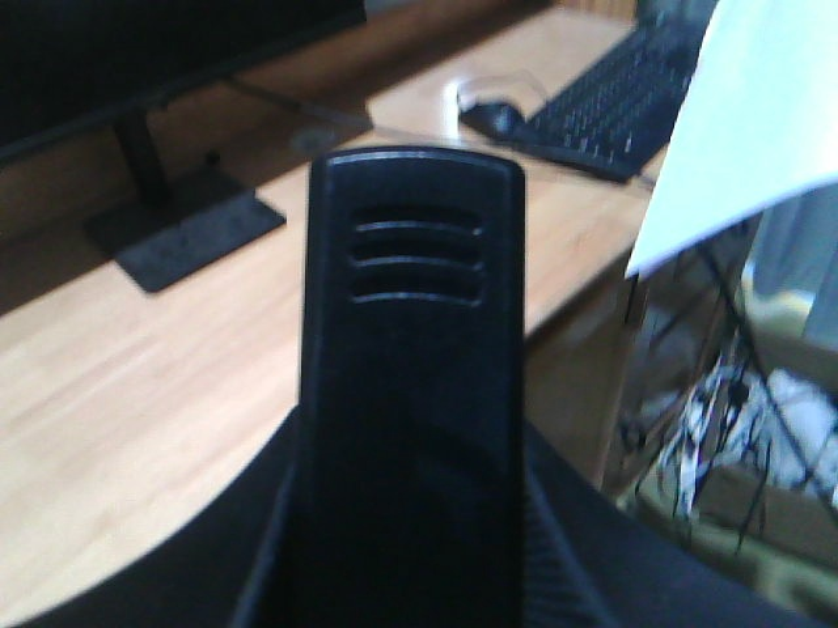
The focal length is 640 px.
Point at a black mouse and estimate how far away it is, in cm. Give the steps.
Position in the image: (495, 118)
Edges: (483, 133), (501, 100)
Size in pixels = √((501 − 483)² + (133 − 100)²) = 38 px
True size ≈ 4.9 cm
Distance = focal length × true size ÷ size in pixels = 640 × 4.9 ÷ 38 = 82.5 cm
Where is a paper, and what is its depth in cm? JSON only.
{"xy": [754, 136], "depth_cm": 28.7}
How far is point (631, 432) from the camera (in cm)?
103.2
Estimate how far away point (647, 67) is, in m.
0.871
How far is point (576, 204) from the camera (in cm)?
69.3
